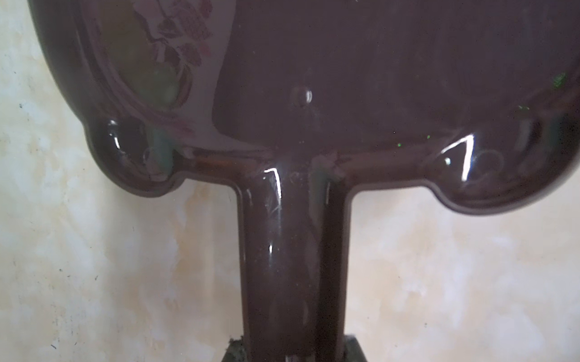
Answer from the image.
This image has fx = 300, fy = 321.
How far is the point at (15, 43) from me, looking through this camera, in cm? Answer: about 14.1 cm
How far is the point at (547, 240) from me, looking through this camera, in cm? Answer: about 12.1 cm
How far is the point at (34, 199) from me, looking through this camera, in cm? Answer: about 16.1 cm
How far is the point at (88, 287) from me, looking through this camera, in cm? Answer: about 16.8 cm
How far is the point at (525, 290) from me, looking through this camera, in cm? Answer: about 12.7 cm
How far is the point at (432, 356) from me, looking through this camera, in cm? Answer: about 14.1 cm
